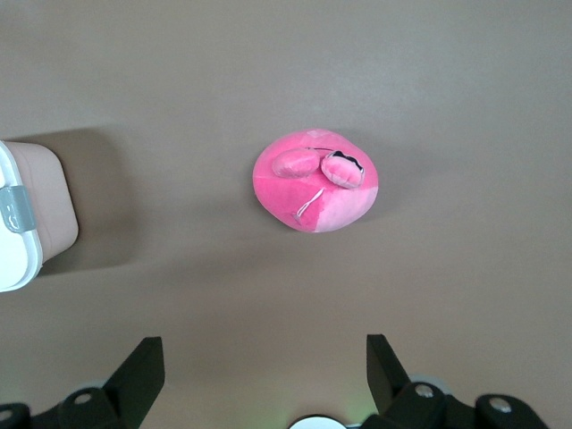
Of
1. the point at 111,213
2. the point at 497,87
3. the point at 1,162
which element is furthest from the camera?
the point at 111,213

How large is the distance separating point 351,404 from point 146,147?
0.634m

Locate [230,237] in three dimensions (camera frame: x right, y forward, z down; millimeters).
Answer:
(-106, 632, 39)

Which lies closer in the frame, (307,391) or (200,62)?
(200,62)

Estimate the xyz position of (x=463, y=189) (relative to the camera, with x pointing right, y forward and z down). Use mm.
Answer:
(299, 588, -46)

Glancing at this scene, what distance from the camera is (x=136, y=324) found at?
0.683m

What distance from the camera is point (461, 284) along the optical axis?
0.626 m

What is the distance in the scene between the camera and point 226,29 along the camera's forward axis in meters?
0.553

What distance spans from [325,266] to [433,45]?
40.7 centimetres

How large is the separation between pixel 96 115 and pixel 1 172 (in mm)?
181

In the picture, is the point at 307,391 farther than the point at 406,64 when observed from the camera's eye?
Yes

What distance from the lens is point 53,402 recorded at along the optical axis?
0.736 meters

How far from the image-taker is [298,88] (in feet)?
1.863

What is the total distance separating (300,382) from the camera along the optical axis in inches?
27.19

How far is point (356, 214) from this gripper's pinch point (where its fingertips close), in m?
0.367

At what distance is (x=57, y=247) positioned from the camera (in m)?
0.576

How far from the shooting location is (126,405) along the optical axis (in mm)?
118

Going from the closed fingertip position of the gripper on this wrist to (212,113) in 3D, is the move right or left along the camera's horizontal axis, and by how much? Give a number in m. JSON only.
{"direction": "left", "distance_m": 0.118}

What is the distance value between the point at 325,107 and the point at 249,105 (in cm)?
12.7

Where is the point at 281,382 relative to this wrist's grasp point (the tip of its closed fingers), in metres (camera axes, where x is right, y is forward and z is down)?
(-0.003, 0.529, 0.277)

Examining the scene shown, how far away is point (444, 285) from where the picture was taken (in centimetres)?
62.9

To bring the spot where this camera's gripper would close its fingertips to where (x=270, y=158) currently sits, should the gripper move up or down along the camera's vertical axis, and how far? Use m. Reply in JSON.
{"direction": "up", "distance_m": 0.142}

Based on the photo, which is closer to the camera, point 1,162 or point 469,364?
point 1,162

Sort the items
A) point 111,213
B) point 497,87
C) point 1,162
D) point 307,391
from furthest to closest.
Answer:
point 307,391 > point 111,213 > point 497,87 > point 1,162

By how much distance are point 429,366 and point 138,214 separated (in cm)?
62.6

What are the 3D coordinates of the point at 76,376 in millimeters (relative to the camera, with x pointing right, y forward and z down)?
(-445, 719, 338)

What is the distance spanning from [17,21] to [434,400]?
0.775 m
